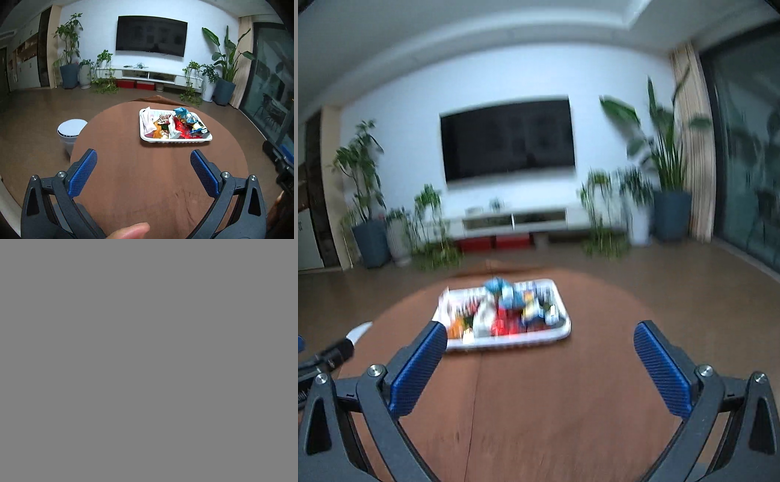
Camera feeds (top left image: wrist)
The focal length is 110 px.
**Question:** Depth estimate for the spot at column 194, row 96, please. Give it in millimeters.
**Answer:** About 2183 millimeters.

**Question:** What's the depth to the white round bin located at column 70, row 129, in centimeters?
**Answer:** About 72 centimeters.

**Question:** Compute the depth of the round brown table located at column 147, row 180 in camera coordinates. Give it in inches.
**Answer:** About 13 inches.

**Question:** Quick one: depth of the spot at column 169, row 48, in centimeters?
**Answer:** About 199 centimeters.

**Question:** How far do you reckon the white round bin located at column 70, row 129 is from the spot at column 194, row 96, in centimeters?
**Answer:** About 224 centimeters.

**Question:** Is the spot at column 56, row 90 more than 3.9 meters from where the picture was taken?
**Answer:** No.

